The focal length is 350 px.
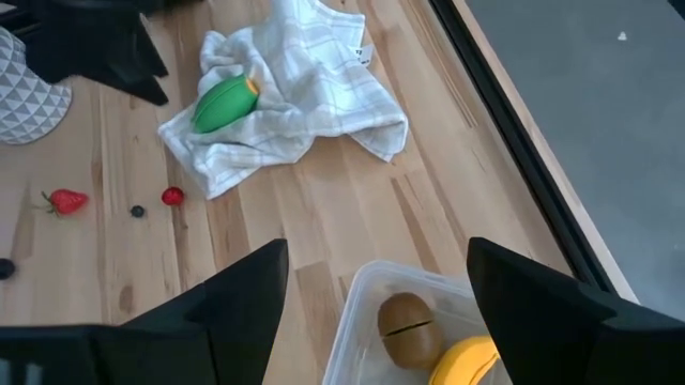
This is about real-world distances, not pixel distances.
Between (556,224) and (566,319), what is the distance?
35.2 centimetres

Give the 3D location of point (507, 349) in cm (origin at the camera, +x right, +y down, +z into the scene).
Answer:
(3.9, 3.8, 8.5)

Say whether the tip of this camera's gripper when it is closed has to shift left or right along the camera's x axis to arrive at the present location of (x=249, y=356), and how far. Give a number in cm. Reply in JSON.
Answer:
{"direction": "left", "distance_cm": 3.2}

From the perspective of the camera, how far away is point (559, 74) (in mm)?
1371

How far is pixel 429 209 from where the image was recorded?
393 mm

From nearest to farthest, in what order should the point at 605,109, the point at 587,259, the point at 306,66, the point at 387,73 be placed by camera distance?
the point at 587,259 < the point at 306,66 < the point at 387,73 < the point at 605,109

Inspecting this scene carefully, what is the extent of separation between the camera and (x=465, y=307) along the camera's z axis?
0.350 meters

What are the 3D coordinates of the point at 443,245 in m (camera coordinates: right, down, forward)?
(0.103, 0.056, 0.378)

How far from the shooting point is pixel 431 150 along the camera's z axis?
41.6 centimetres

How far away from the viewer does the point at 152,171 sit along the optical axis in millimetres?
450

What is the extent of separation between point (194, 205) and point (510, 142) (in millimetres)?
386

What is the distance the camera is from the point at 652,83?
1.313m

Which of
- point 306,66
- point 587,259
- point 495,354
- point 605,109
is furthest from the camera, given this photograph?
point 605,109

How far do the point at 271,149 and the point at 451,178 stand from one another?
0.213 m

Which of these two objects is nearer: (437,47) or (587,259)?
(587,259)

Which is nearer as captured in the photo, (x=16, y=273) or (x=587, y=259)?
(x=587, y=259)

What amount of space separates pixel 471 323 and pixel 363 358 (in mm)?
114

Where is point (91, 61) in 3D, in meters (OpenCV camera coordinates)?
(-0.187, -0.096, 0.251)

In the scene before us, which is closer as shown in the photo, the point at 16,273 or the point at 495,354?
the point at 495,354

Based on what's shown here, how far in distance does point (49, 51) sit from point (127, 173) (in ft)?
0.788

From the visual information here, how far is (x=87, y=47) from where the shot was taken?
241 mm

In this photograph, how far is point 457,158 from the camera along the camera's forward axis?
409 mm

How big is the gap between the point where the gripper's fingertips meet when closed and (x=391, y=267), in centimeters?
20.2

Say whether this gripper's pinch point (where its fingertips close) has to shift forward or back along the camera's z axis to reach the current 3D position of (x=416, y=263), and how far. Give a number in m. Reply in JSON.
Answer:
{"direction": "forward", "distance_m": 0.266}

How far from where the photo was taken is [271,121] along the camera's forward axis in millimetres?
402

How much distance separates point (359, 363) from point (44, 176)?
481mm

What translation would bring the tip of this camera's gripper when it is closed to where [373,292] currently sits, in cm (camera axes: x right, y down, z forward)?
(1.5, 8.6, 25.9)
